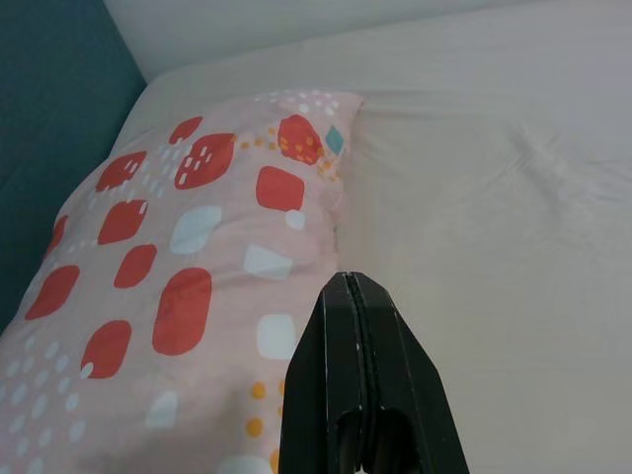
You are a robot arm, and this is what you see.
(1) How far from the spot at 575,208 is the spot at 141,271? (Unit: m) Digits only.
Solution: 0.471
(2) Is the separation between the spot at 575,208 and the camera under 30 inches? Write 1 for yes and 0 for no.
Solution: 1
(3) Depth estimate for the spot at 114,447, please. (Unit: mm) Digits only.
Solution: 273
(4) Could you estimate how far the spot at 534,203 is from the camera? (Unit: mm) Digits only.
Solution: 467
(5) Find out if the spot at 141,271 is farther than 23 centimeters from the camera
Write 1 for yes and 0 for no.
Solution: 1
